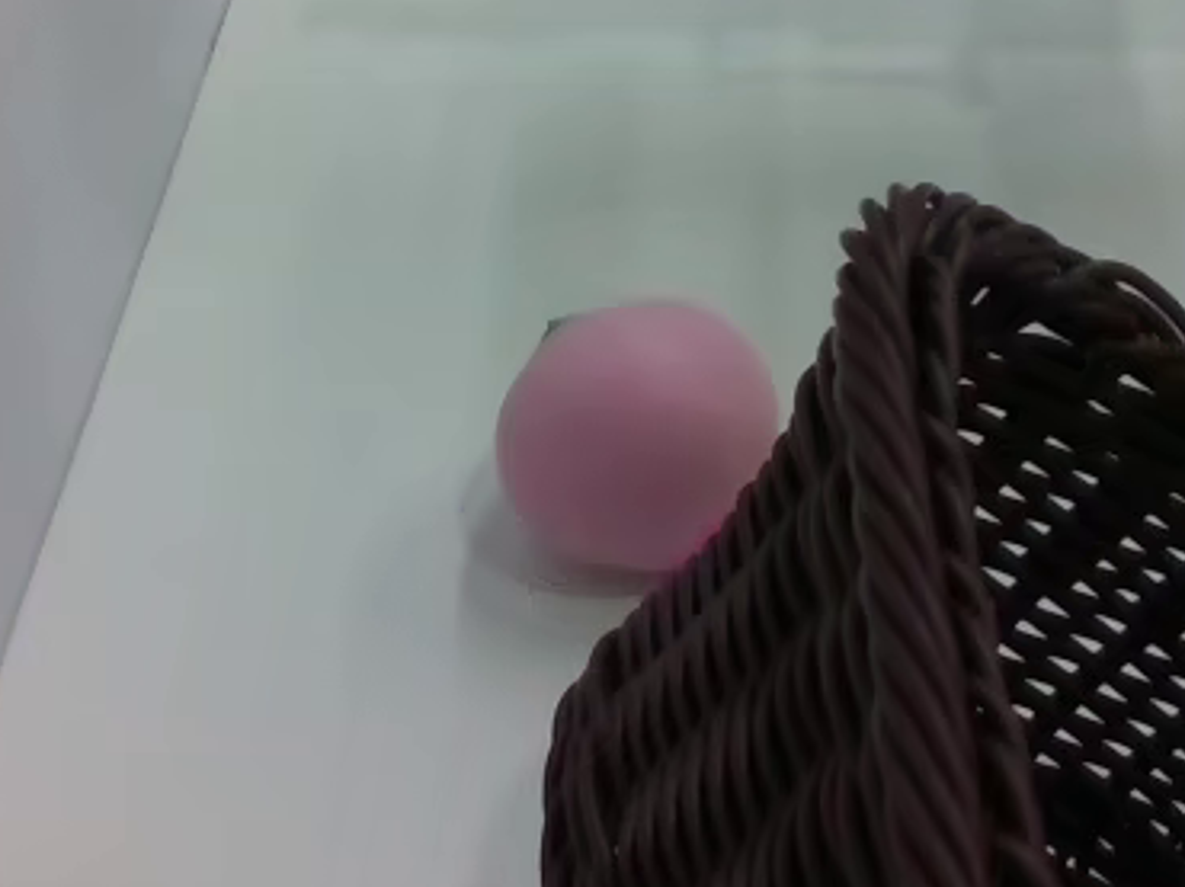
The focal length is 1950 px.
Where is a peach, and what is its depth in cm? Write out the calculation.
Position in the image: (635, 430)
Edge pixels: (552, 549), (713, 314)
Size in the image = √((713 - 552)² + (549 - 314)²) = 285 px
Real size ≈ 6.6 cm
Distance = focal length × real size / size in the image = 1950 × 6.6 / 285 = 45.2 cm
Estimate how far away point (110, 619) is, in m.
0.465
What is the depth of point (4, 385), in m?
0.464
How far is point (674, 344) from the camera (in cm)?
43.3
